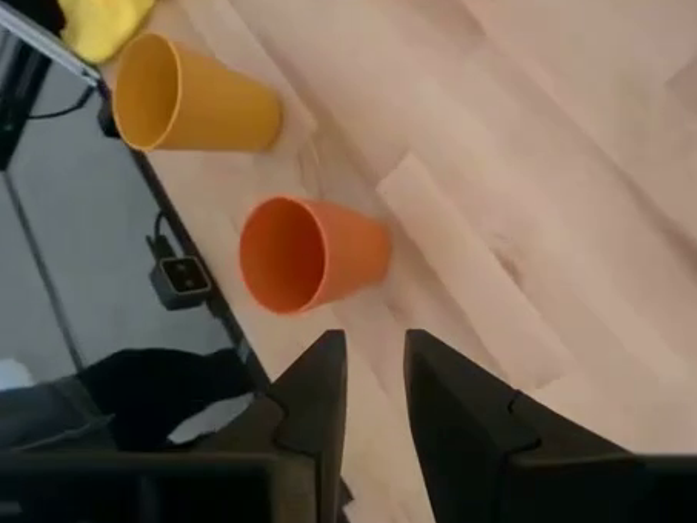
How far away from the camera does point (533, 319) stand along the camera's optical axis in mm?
336

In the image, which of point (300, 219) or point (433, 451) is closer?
point (433, 451)

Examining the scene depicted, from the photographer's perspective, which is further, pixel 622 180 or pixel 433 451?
pixel 622 180

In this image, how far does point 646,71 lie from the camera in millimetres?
294

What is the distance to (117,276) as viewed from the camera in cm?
210.7

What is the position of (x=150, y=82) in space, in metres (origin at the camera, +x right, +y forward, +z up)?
(-0.159, 0.393, 0.143)

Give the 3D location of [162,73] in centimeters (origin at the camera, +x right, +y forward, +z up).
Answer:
(-14.8, 39.2, 15.0)

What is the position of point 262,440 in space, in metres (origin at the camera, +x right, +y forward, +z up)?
(-0.011, 0.061, -0.022)

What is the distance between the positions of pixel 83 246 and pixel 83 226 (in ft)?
0.303

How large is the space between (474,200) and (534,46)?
10.6cm

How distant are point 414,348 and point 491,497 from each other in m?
0.040

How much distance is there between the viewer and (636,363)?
30.4 centimetres

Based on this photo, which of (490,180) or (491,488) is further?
(490,180)

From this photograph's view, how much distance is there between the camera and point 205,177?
0.515 meters

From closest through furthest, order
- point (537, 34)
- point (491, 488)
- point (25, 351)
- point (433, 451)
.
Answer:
point (491, 488) < point (433, 451) < point (537, 34) < point (25, 351)

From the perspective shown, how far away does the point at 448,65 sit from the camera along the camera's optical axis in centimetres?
36.1

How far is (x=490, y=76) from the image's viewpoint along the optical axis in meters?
0.345

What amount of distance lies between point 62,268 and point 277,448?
2.711 meters

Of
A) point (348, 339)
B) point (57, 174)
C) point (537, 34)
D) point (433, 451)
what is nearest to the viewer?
point (433, 451)

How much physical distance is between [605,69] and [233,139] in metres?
0.275

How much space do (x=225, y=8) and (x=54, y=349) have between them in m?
2.511

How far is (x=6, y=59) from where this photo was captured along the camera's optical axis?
2.323 feet

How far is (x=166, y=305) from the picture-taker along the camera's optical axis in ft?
1.546
